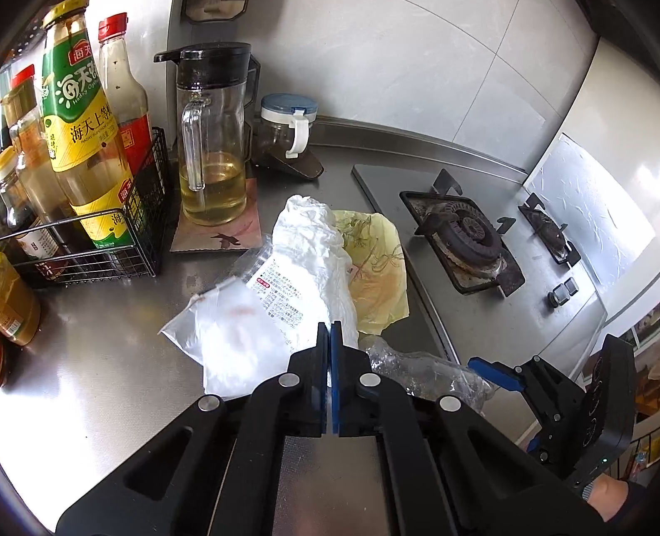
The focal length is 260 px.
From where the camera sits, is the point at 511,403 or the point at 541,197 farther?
the point at 541,197

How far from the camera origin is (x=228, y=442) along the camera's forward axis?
0.200 feet

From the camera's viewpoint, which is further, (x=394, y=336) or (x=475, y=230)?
(x=475, y=230)

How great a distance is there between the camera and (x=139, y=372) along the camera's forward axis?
0.533 feet

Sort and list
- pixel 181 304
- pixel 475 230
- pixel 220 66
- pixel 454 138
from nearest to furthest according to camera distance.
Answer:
1. pixel 220 66
2. pixel 181 304
3. pixel 475 230
4. pixel 454 138

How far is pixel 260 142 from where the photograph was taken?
1.101 ft

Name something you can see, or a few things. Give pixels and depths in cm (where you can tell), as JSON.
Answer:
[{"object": "oil pitcher", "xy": [213, 139], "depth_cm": 18.7}, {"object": "clear plastic wrapper", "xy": [230, 326]}, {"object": "gas hob", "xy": [467, 243], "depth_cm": 32.2}, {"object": "yellow bag", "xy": [380, 280], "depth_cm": 23.0}, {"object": "small jar", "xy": [288, 126], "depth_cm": 30.8}, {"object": "crumpled white tissue", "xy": [313, 251], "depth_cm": 16.4}]

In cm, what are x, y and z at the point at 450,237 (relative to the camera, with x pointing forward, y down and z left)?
(33.7, -4.4, -17.3)

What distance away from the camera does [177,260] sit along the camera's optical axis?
237 millimetres

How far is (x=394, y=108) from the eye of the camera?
0.438m

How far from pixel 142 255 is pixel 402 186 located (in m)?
0.387

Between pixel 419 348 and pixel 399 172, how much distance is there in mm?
324

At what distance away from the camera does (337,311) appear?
152 mm

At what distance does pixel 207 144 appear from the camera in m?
0.186

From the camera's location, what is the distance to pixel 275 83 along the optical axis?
34.0cm

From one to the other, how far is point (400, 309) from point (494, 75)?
2.019 ft

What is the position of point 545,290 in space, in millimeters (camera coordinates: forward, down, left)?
(359, 44, -412)

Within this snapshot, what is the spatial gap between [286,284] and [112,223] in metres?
0.163
